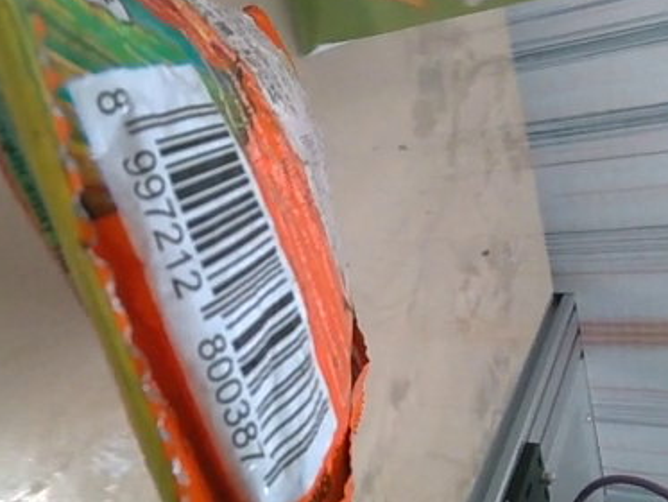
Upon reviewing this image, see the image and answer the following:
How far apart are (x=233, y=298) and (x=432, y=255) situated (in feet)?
1.255

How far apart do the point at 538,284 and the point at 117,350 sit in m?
0.612

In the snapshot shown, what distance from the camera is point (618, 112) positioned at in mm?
644

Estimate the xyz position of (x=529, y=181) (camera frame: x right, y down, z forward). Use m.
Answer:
(0.166, -0.058, 0.615)

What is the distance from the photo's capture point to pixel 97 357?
205 millimetres

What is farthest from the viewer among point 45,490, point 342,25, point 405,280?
point 405,280

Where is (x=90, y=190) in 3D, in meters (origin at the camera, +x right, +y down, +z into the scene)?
(-0.016, -0.004, 0.044)

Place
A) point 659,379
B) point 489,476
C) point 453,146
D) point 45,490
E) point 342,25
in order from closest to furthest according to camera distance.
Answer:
point 45,490, point 342,25, point 453,146, point 489,476, point 659,379

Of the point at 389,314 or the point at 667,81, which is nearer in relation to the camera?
the point at 389,314

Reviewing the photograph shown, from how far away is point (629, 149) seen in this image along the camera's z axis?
0.655m

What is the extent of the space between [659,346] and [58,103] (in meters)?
0.782

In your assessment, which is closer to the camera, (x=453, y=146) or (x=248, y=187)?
(x=248, y=187)

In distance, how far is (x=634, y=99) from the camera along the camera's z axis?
633 mm

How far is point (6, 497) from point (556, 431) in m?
0.574

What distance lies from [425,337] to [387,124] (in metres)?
0.125

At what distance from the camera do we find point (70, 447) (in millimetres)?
195

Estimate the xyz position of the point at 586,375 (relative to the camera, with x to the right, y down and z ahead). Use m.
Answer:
(0.275, 0.137, 0.780)

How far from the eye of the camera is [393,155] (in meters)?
0.389

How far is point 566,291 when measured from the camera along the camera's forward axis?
2.455 feet

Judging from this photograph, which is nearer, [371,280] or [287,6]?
[287,6]

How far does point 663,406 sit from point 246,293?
81.1 cm

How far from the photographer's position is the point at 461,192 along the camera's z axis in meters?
0.474

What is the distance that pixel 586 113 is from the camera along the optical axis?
65.6cm
